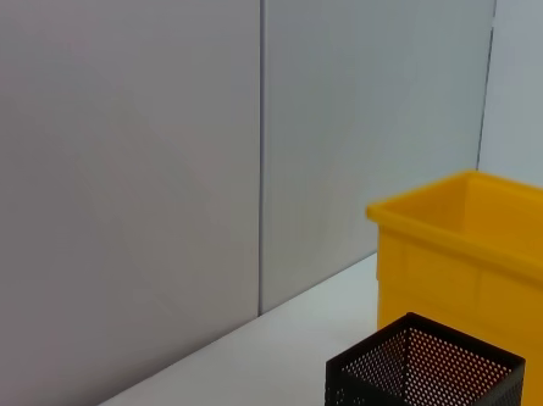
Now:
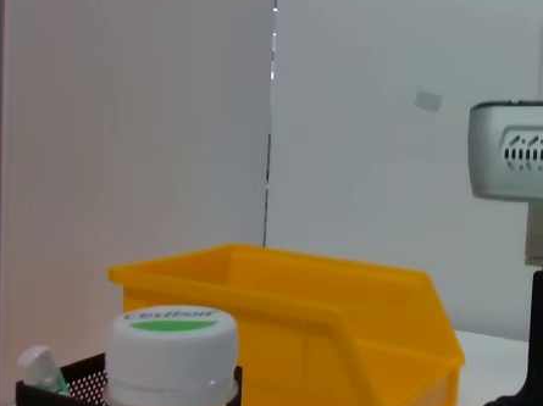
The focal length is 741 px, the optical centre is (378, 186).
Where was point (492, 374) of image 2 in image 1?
out of view
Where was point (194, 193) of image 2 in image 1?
[422, 102]
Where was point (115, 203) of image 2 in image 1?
[355, 121]
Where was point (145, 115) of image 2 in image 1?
[382, 30]
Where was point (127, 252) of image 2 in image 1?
[364, 167]
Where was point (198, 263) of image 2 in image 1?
[439, 194]
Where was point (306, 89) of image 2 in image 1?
out of view
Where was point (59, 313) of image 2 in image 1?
[309, 228]
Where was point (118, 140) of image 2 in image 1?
[359, 59]
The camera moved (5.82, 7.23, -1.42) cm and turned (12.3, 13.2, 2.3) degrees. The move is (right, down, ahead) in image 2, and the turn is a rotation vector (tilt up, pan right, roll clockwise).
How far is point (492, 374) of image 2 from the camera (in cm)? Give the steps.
Same point in image 1: out of view, so can't triangulate
Depth ≈ 70.7 cm
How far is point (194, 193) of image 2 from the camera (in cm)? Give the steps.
Same point in image 1: (422, 102)
Lens distortion: small
With the camera's turn undone = (422, 102) rotated by (-12.3, -13.2, -2.3) degrees = (249, 264)
Disparity in y = 264 − 193 = 71 px
Pixels from centre = 264 − 186 = 78 px
Depth = (focal length × move down − pixels from centre × move ahead) / disparity = (741 × 7.23 − 78 × (-1.42)) / 71 = (5357.43 − (-110.76)) / 71 = 5468.19 / 71 = 77.0 cm
